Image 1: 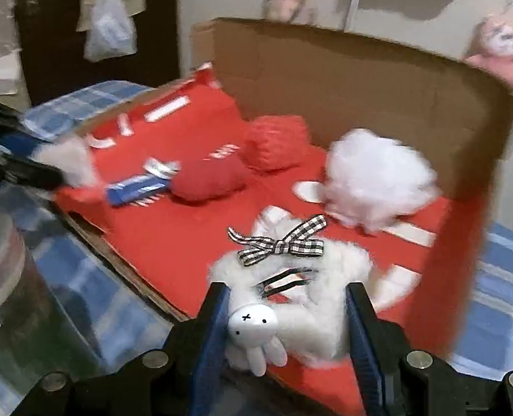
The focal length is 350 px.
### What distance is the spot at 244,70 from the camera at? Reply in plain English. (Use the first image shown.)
Depth: 40.8 cm.

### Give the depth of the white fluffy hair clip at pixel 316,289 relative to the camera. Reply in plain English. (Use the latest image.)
Estimated at 11.5 cm.

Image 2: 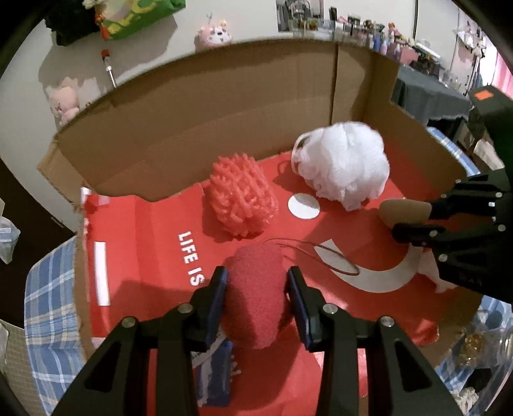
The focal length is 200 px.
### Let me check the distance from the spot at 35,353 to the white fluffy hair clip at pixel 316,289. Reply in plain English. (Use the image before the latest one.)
The distance is about 12.5 cm.

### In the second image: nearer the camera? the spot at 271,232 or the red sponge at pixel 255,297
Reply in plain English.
The red sponge at pixel 255,297, by the look of it.

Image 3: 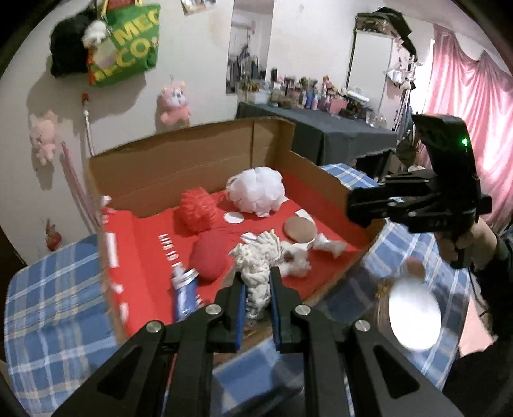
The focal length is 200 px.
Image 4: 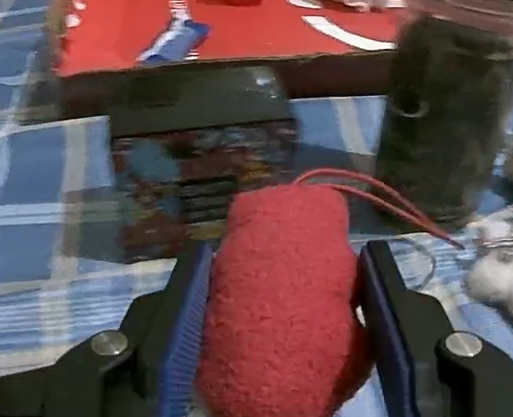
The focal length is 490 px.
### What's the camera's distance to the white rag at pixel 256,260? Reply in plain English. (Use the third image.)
Depth: 11.1 cm.

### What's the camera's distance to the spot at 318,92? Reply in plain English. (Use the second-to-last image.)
Approximately 120.9 cm.

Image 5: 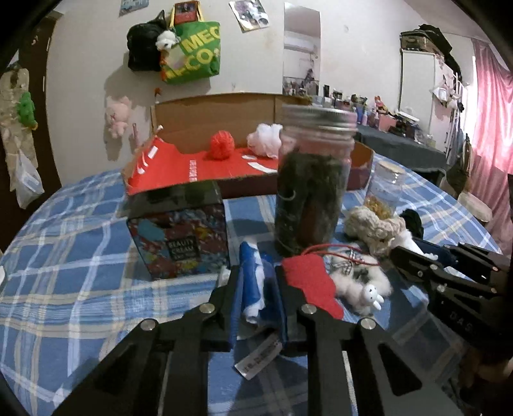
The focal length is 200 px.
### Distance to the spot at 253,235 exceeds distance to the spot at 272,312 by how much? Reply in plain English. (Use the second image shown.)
About 8.3 cm.

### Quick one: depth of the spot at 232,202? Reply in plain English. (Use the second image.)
Maybe 13.9 cm.

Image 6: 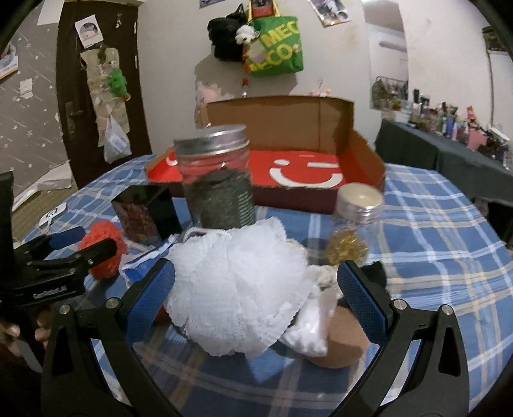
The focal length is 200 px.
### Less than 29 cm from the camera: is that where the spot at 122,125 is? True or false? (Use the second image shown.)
True.

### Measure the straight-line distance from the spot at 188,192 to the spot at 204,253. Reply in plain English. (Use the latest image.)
About 6.5 cm, straight-line.

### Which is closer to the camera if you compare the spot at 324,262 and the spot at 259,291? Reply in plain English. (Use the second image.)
The spot at 259,291, it seems.

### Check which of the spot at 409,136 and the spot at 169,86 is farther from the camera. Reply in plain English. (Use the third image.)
That would be the spot at 409,136.

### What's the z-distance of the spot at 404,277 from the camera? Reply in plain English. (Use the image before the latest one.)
Around 14.8 cm.

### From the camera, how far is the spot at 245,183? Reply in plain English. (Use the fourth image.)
It's roughly 18.1 cm from the lens.

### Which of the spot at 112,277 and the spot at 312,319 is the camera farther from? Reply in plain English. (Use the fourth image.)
the spot at 112,277

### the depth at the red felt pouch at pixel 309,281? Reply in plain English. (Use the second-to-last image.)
11.9 cm from the camera.

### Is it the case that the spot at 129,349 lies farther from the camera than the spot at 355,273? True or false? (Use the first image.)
True.

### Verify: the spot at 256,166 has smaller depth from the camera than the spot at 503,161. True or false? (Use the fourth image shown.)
True.

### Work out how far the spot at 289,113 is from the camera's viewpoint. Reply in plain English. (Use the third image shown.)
Depth: 91.4 cm.

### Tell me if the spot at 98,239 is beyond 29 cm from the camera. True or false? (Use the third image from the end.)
False.

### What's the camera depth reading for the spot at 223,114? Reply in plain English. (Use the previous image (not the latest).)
About 40.3 cm from the camera.

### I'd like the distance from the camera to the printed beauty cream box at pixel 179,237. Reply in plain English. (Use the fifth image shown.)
The depth is 12.8 cm.

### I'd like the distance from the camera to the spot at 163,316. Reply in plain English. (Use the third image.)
18.5 cm or so.

